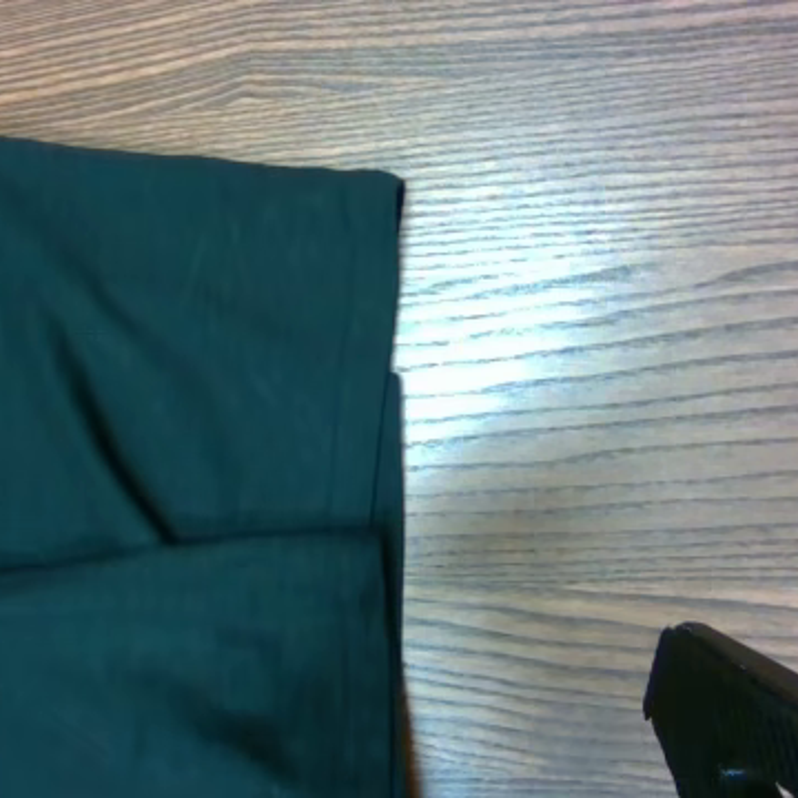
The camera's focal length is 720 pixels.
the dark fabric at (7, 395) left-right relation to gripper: left
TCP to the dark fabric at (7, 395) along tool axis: 0.222 meters
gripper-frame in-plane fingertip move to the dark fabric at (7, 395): left: 0.140 meters, then down: 0.063 meters
